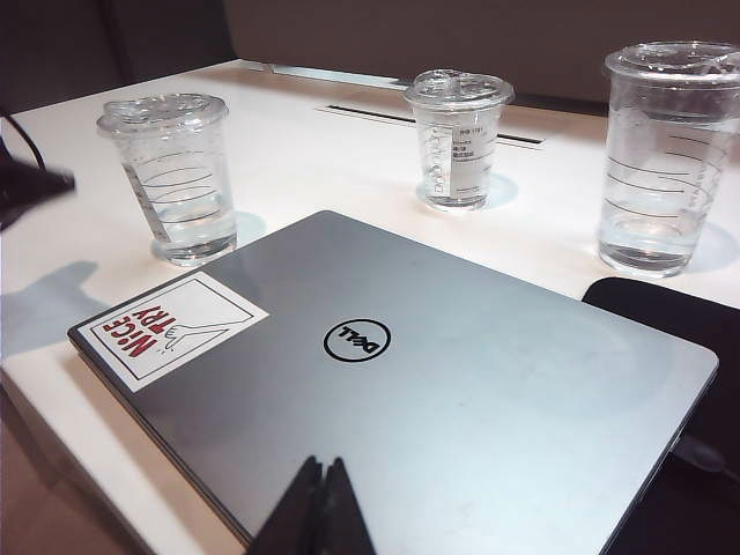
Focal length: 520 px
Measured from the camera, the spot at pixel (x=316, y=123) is 77.3 cm away.
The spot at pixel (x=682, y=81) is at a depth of 30.1 cm.
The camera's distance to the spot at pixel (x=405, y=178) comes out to 57.4 cm.
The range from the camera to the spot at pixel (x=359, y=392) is 27.1 cm.
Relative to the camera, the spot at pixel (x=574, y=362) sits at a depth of 27.9 cm.
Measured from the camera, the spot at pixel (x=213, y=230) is 43.0 cm away.
